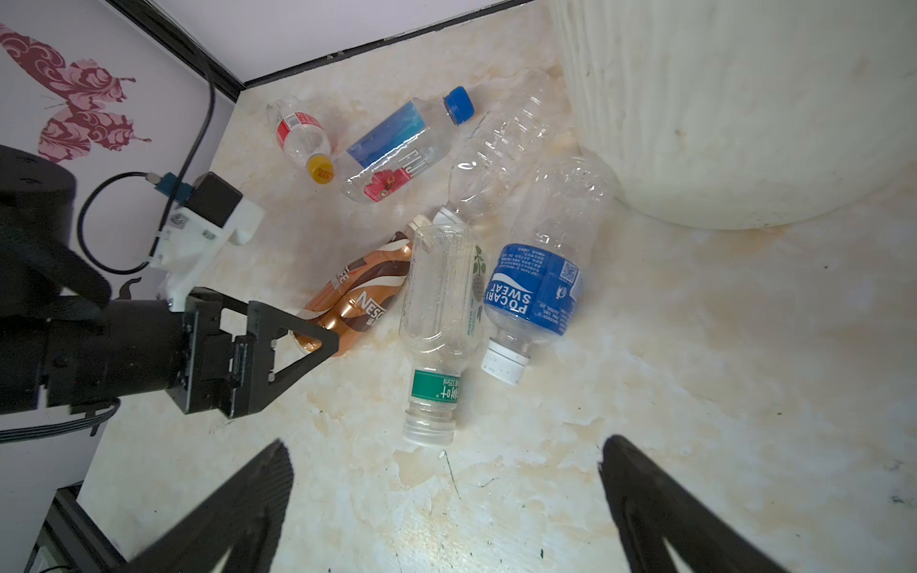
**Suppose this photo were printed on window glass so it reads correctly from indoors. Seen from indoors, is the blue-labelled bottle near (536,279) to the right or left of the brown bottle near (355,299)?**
Right

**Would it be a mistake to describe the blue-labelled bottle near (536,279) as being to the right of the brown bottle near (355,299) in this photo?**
No

